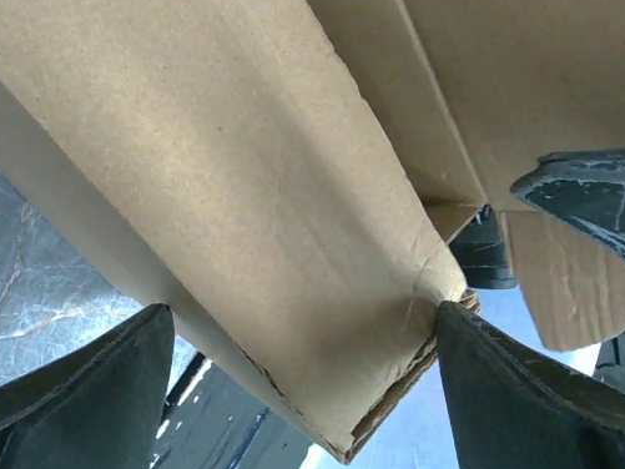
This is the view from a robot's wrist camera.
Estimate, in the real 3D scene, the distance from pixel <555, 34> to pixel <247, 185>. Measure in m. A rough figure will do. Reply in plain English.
~0.07 m

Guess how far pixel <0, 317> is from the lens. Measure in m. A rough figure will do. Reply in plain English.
The depth is 0.24 m.

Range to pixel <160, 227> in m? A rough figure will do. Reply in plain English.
The camera is 0.10 m from pixel <160, 227>.

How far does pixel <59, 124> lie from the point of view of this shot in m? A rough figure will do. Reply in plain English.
Around 0.09 m.

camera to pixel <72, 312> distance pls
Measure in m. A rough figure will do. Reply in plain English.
Somewhere near 0.26 m.

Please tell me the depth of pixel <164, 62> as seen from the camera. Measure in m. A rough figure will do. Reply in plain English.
Close to 0.09 m.

